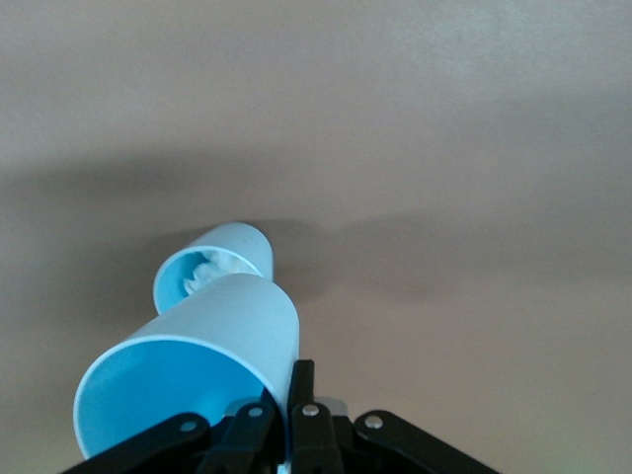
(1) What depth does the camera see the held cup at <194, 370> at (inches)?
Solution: Somewhere near 7.4 in.
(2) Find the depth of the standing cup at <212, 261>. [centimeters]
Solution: 26.3 cm from the camera.
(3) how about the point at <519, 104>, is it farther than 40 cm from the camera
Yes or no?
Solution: No
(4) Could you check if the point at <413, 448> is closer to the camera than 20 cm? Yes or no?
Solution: Yes
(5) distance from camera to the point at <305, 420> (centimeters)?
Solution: The point at <305, 420> sits about 11.2 cm away.
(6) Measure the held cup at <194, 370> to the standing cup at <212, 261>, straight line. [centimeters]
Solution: Approximately 9.1 cm.
